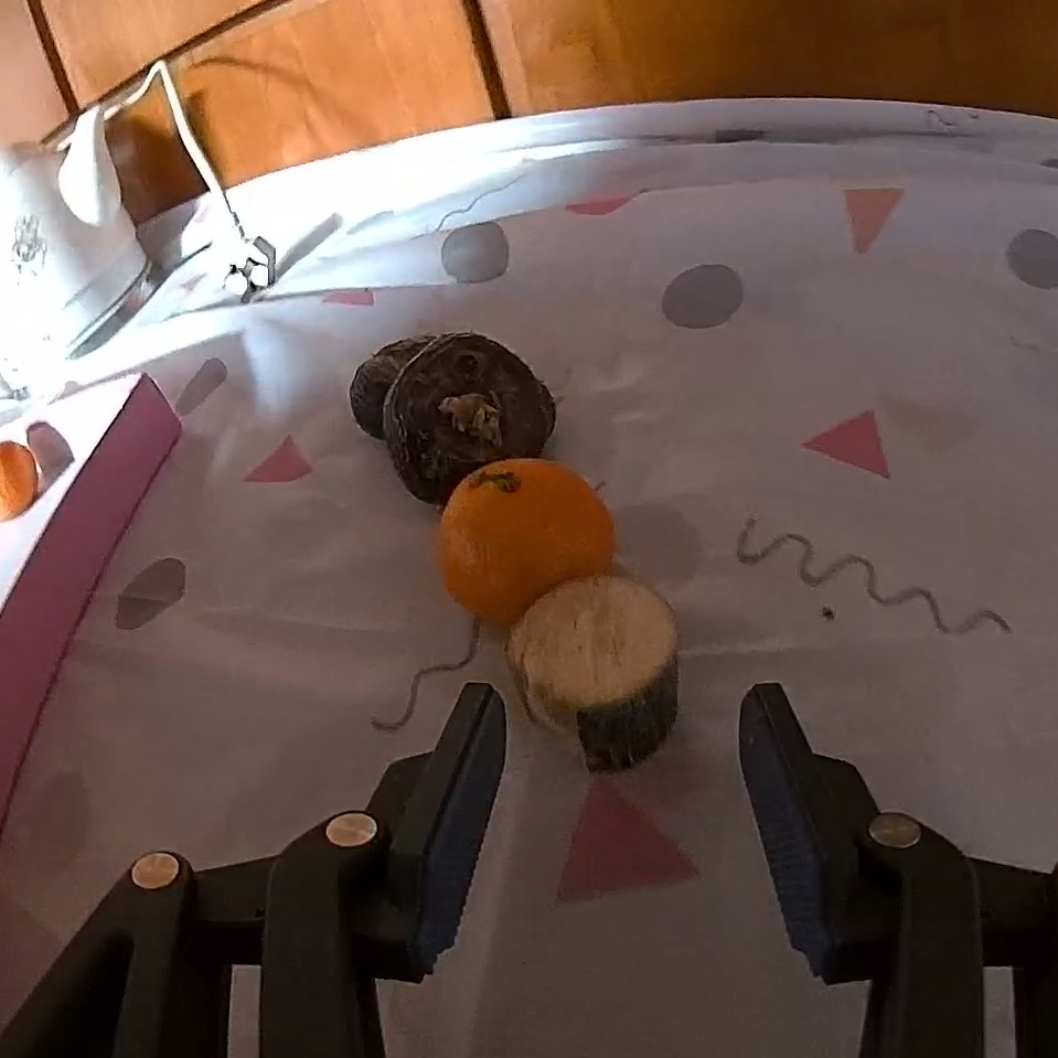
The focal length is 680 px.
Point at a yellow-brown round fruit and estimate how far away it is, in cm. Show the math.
Pixel: (522, 527)
Edges: (443, 577), (593, 491)
Size in the image = √((593 − 443)² + (577 − 491)²) = 173 px
Physical size ≈ 3.9 cm
Distance from the camera = focal length × physical size ÷ size in the image = 680 × 3.9 ÷ 173 = 15.3 cm
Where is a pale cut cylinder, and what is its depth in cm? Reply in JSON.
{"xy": [595, 652], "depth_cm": 12.5}
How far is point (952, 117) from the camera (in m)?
0.297
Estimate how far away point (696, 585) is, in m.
0.159
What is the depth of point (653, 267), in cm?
24.7
